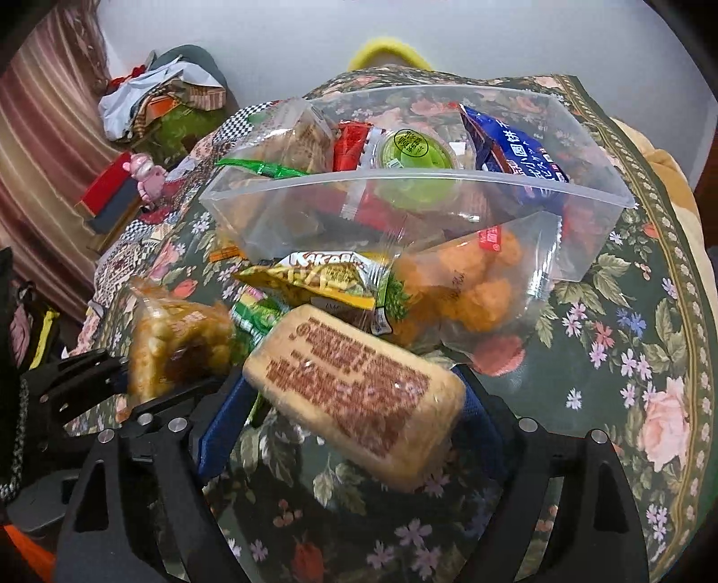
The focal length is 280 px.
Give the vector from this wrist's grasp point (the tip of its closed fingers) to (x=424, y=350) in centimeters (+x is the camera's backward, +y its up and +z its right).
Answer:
(-0.2, 1.1, 3.5)

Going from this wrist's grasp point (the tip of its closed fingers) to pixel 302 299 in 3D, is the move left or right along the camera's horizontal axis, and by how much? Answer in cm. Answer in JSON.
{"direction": "left", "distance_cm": 2.2}

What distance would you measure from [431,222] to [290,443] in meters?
0.13

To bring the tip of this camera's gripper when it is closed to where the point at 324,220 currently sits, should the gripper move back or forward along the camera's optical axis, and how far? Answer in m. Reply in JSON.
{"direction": "forward", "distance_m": 0.026}

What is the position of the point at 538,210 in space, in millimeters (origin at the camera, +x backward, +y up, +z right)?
(-103, 41, 87)

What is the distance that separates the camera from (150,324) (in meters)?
0.10

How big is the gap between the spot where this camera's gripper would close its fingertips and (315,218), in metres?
0.09

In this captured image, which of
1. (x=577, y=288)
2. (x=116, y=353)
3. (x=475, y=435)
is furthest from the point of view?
(x=116, y=353)

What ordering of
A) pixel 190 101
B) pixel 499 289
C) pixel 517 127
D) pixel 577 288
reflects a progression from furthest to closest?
1. pixel 190 101
2. pixel 517 127
3. pixel 577 288
4. pixel 499 289

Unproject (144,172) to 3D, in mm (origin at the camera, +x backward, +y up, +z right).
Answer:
(-667, 421, -692)

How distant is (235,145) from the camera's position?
0.16 metres

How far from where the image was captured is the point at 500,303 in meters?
0.10

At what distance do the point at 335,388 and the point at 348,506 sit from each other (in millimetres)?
68

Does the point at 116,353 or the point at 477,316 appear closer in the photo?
the point at 477,316

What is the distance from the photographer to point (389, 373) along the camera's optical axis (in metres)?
0.08

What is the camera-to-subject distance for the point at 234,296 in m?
0.20

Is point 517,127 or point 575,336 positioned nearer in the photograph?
point 575,336

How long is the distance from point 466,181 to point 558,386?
4.19 inches

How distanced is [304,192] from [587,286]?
0.18 meters

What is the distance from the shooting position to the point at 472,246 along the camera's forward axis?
105 millimetres

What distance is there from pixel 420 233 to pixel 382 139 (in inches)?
2.45

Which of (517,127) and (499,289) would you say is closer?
(499,289)

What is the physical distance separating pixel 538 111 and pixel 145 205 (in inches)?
42.91

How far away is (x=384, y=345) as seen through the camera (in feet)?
0.29

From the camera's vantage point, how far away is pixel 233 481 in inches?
4.47

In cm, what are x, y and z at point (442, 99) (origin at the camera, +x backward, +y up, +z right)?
(-18.8, 17.3, 8.0)

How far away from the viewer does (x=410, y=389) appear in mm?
78
